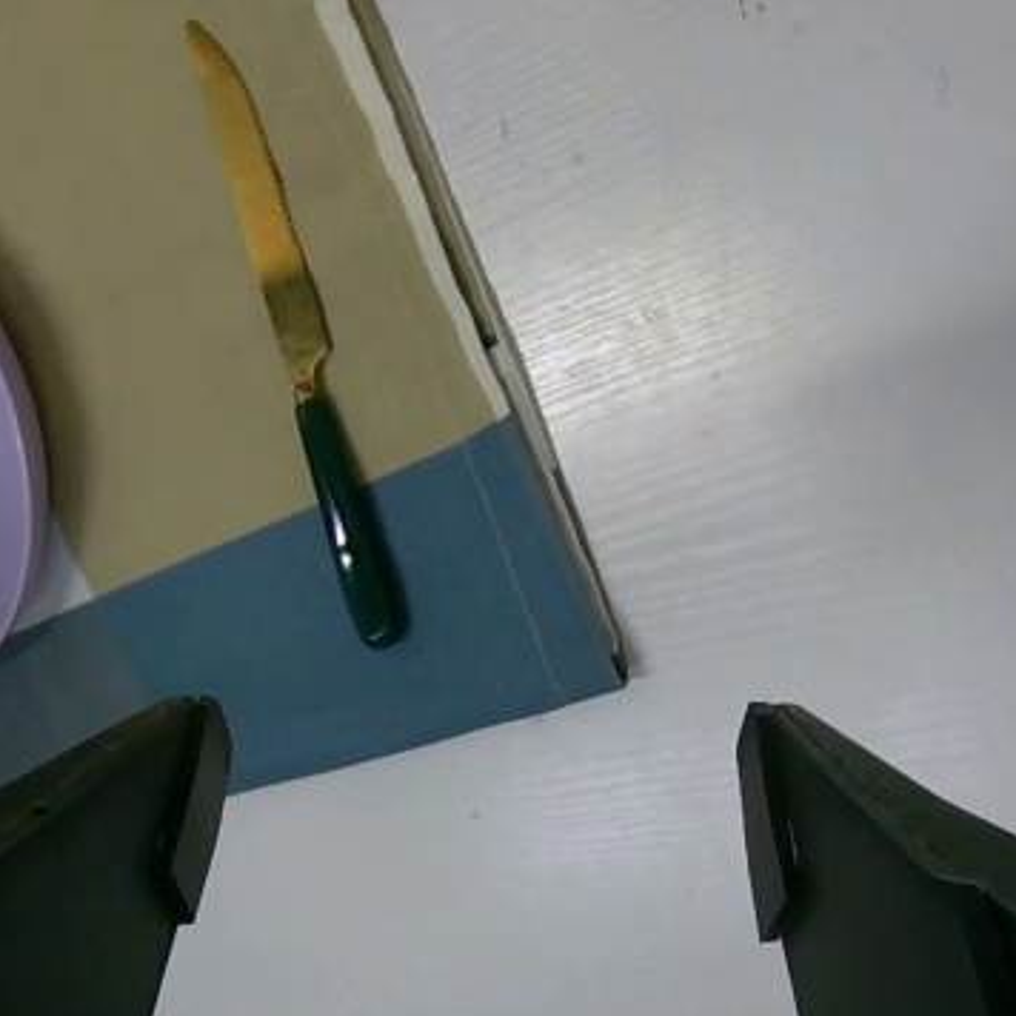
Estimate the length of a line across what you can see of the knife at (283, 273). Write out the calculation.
Real size ~ 18.8 cm
Opposite edges: (221, 48), (387, 647)
Size in pixels = sqrt((387 - 221)**2 + (647 - 48)**2) = 622 px
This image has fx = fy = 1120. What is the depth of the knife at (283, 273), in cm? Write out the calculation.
Distance from the camera = focal length * real size / size in pixels = 1120 * 18.8 / 622 = 33.9 cm
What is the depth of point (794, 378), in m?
0.299
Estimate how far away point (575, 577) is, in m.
0.336
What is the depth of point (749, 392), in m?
0.305
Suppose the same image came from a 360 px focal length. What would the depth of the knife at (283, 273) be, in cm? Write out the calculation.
Distance from the camera = focal length * real size / size in pixels = 360 * 18.8 / 622 = 10.9 cm
